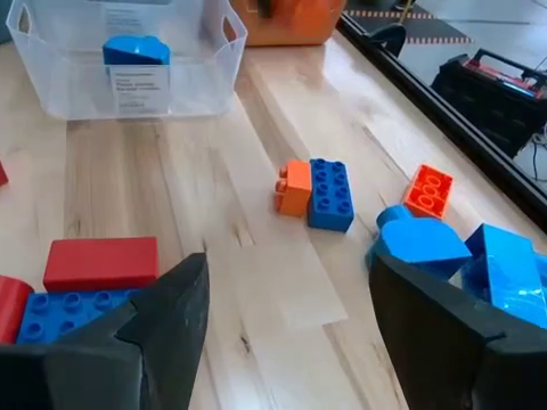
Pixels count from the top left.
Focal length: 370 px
What's the range from the camera to the surface at (x=152, y=85) (millimetres)? A rough figure will do.
Answer: 325 millimeters.
What's the range from the camera to the surface at (x=299, y=279) (millimetres)? A rough figure will do.
Answer: 262 millimeters.
What's the range from the camera to the surface at (x=438, y=136) (millimetres)? A rough figure will do.
Answer: 438 millimeters.
What's the range from the camera to the surface at (x=512, y=74) (millimetres)? A rough figure will do.
Answer: 1963 millimeters.
What's the range from the camera to the surface at (x=388, y=90) (millimetres)? A rough figure will do.
Answer: 494 millimeters.
What's the range from the camera to the surface at (x=127, y=288) (millimetres)? A rough figure will do.
Answer: 209 millimeters.
Find the depth of the surface at (x=109, y=263). I need it in millimetres. A rough figure will do.
Answer: 207 millimeters.
How far apart are the surface at (x=127, y=288) and the surface at (x=438, y=136) in real space, point to point (millimetres)? A rough figure will do.
Answer: 380 millimeters.
